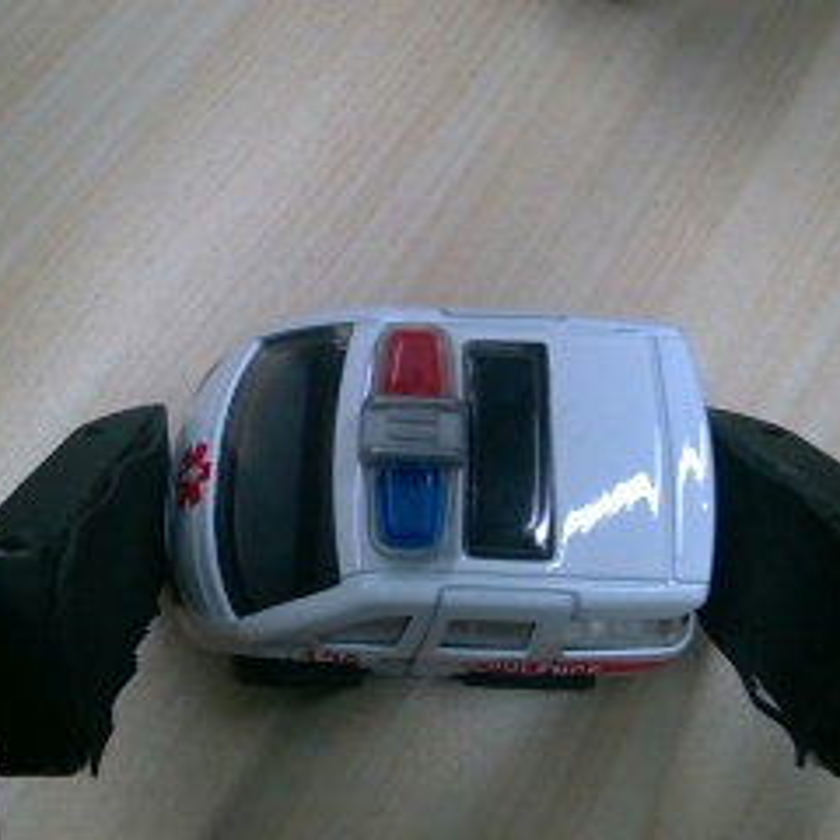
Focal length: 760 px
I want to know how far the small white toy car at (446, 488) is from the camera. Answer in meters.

0.073 m or so.

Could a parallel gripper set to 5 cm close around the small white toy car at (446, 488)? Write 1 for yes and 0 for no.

1

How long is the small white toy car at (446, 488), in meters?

I'd guess 0.056 m.

